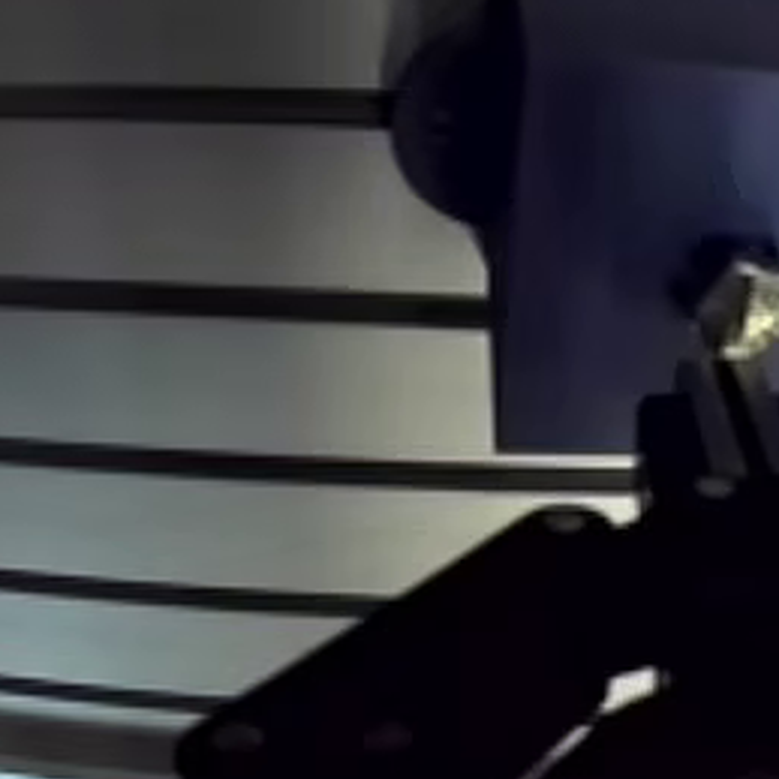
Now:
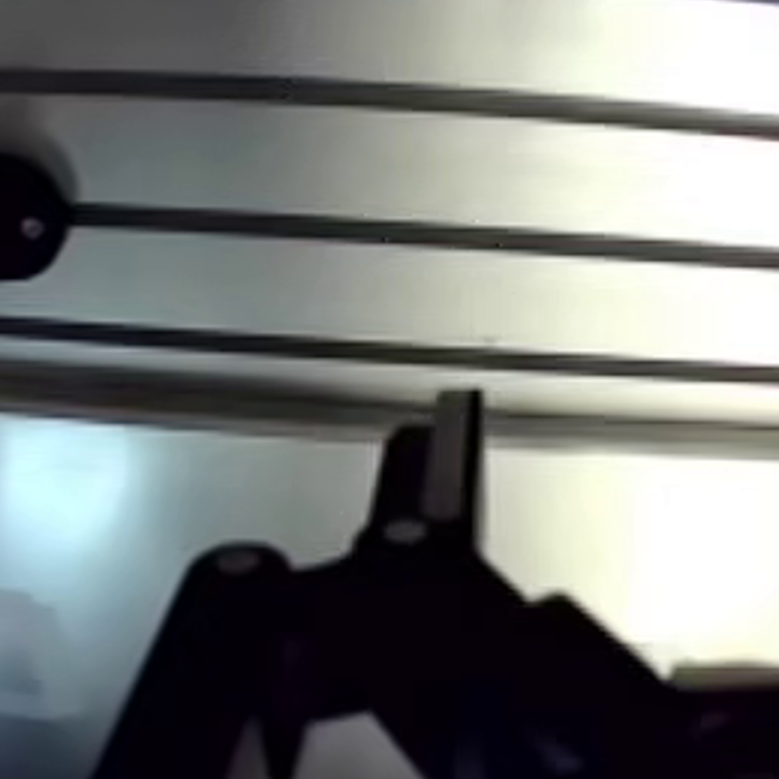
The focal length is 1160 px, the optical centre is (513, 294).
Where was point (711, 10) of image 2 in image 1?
hidden
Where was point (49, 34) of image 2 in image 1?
out of view
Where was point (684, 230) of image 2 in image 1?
hidden
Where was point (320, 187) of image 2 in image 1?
[219, 560]
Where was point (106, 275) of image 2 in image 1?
out of view
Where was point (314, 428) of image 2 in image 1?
out of view
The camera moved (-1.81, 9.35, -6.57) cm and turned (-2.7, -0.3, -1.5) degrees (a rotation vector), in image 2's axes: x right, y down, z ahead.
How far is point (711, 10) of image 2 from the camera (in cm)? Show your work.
Match in image 1: hidden, so can't triangulate
Depth by eye ≈ 35.0 cm
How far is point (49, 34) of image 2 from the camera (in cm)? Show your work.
Match in image 1: out of view, so can't triangulate
Depth by eye ≈ 34.6 cm
